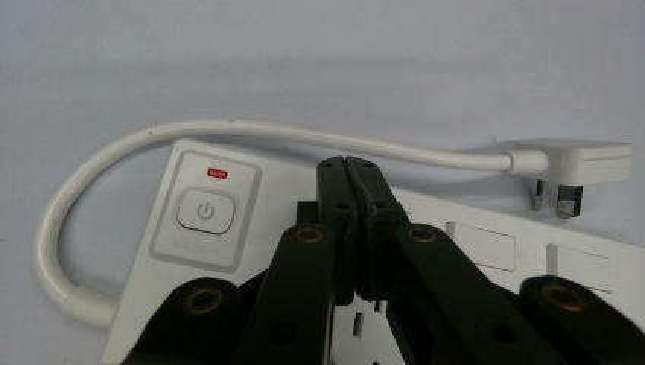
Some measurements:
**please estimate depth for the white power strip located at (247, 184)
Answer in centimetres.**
11.6

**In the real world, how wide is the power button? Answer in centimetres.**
1.7

